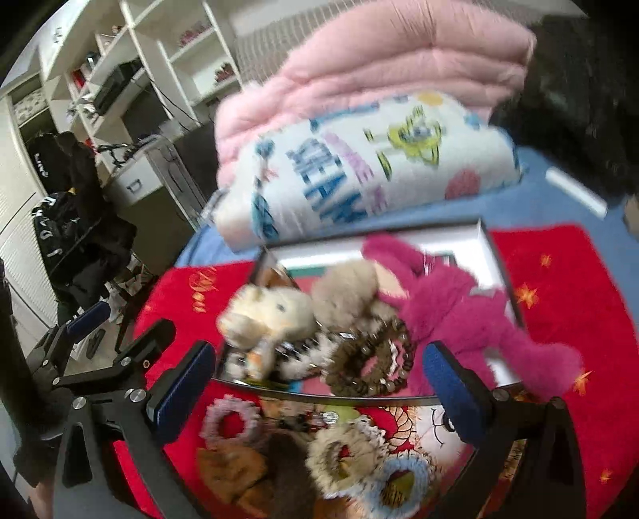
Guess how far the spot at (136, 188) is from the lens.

It's 88.6cm away.

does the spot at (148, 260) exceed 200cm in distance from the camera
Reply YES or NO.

NO

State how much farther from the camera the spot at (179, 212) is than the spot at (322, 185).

About 58.9cm further away.

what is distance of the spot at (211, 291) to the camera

38.0cm from the camera.

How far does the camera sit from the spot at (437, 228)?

Maybe 28.7cm.

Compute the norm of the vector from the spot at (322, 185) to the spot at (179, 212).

It's about 87.6cm.

